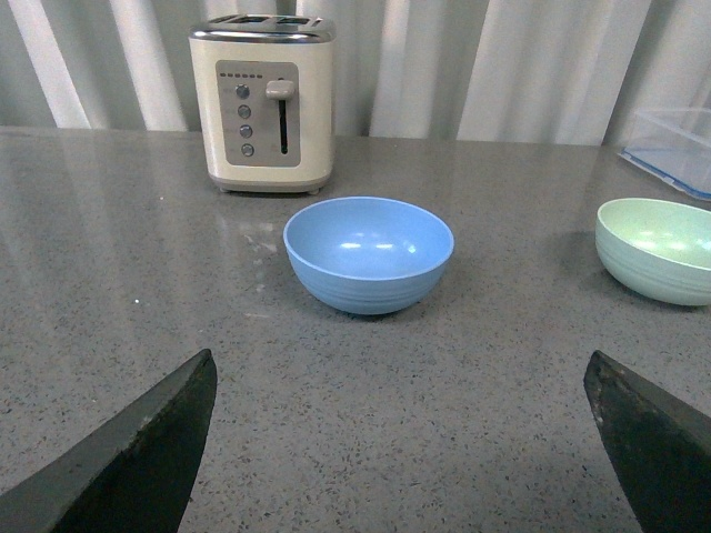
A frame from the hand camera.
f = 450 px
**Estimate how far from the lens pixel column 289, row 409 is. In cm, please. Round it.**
About 27 centimetres from the camera.

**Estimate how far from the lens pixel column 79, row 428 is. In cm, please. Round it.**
About 26 centimetres from the camera.

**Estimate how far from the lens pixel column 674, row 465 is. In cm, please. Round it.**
About 8 centimetres from the camera.

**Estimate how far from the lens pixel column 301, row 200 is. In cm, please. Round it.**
About 54 centimetres from the camera.

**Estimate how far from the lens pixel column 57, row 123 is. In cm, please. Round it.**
About 76 centimetres from the camera.

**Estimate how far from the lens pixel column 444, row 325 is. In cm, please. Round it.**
About 35 centimetres from the camera.

